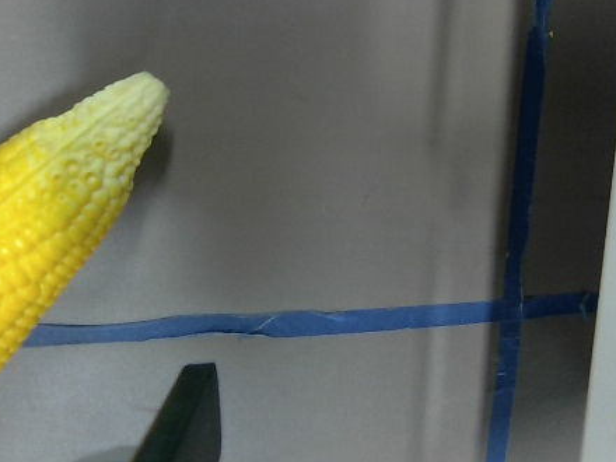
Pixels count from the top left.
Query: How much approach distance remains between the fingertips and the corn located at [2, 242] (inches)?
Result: 1.1 inches
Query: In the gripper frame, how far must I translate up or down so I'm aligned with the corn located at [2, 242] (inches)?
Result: up by 1.0 inches
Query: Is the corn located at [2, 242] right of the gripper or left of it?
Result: left
